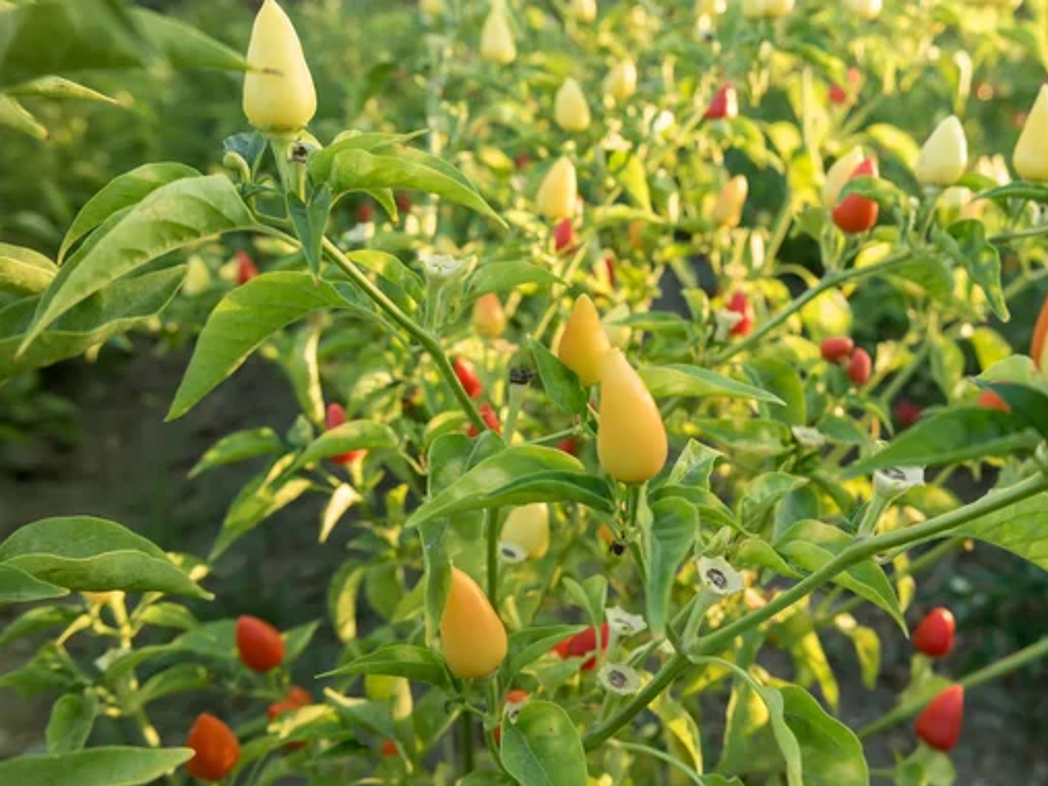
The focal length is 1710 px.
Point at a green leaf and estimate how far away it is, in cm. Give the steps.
Position in the image: (143, 240)
Endpoints: (23, 344), (232, 185)
Size in pixels = √((232 - 23)² + (344 - 185)²) = 263 px
Real size ≈ 5.0 cm
Distance = focal length · real size / size in pixels = 1710 · 5.0 / 263 = 32.5 cm
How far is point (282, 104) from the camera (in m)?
0.371
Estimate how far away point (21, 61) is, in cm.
26.4
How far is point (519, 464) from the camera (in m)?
0.349
